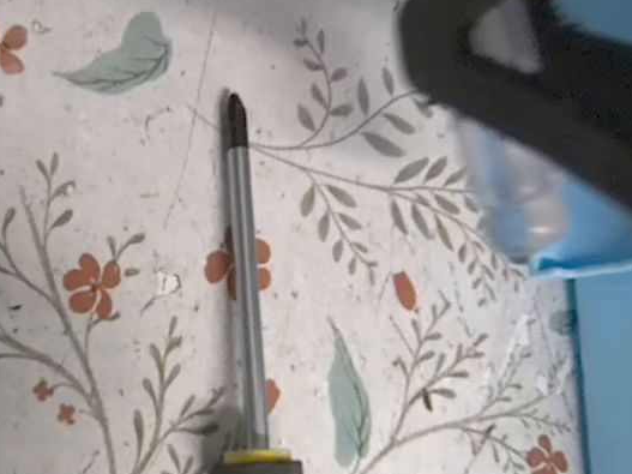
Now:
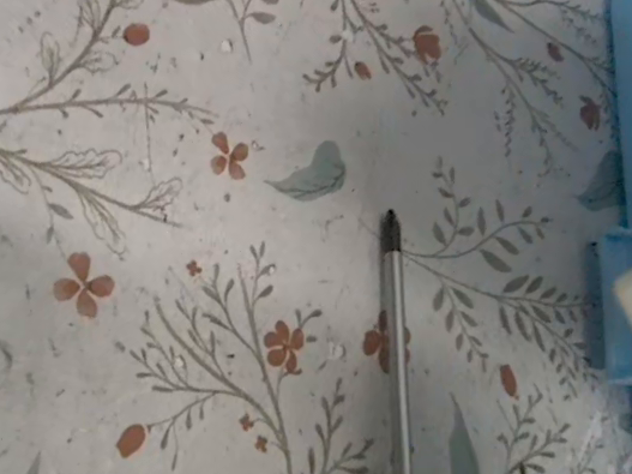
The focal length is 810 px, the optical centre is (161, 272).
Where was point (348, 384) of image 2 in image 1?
[186, 323]
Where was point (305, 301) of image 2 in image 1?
[119, 225]
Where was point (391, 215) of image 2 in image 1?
[234, 100]
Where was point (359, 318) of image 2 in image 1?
[197, 238]
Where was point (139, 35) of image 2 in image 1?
out of view
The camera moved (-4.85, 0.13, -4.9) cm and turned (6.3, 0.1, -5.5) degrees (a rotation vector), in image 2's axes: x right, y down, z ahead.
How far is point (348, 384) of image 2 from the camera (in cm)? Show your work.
In image 1: (186, 323)
Lens distortion: small, but non-square pixels can throw off triangulation
Estimated depth ≈ 22.3 cm
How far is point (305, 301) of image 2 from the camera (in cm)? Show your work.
In image 1: (119, 225)
Lens distortion: small
With the camera's turn undone = (119, 225) rotated by (-6.3, -0.1, 5.5) degrees = (118, 310)
Shift in x = 118 - 305 = -187 px
Pixels from centre = 118 - 161 = -43 px
Depth = (focal length · move right - pixels from centre · move ahead) / shift = (810 · (-4.85) - (-43) · (-4.9)) / (-187) = (-3928.5 - 210.7) / (-187) = -4139.2 / (-187) = 22.1 cm
